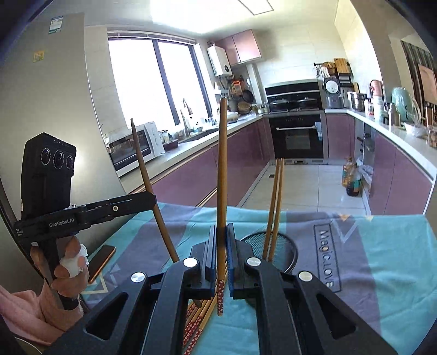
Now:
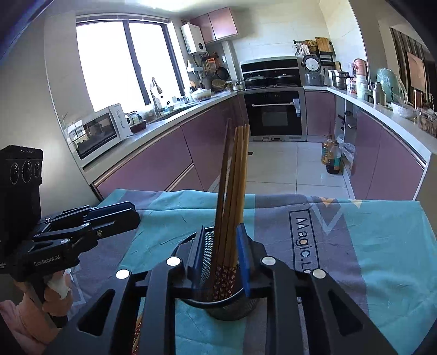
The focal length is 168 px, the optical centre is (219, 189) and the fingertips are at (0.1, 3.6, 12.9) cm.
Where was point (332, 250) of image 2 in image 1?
[347, 254]
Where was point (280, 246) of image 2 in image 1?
[307, 252]
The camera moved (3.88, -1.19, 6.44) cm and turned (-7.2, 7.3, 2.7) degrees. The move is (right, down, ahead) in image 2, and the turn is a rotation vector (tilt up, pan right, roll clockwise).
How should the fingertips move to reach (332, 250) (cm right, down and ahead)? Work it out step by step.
In image 1: (347, 254)
Lens distortion: too large to triangulate
Estimated depth ≈ 18.9 cm
Right of the camera ≈ 16.1 cm
Down from the camera ≈ 8.8 cm
From the fingertips = (right, down, depth) - fingertips = (16.1, 8.8, 18.9) - (0.1, 3.6, 12.9) = (16.0, 5.2, 6.0) cm
Between the fingers? no
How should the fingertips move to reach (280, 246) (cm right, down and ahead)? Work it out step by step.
In image 1: (307, 252)
Lens distortion: too large to triangulate
Estimated depth ≈ 22.0 cm
Right of the camera ≈ 8.7 cm
Down from the camera ≈ 8.3 cm
From the fingertips = (right, down, depth) - fingertips = (8.7, 8.3, 22.0) - (0.1, 3.6, 12.9) = (8.6, 4.7, 9.1) cm
Between the fingers? no
